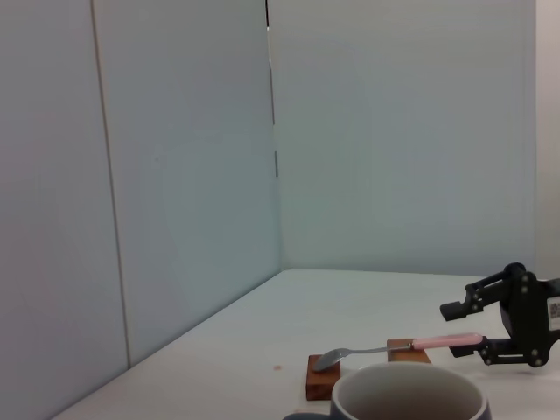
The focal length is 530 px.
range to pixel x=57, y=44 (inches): 20.9
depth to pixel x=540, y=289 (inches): 20.1
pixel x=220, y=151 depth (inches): 33.0
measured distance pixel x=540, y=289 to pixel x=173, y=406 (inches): 14.6
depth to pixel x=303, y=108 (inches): 40.2
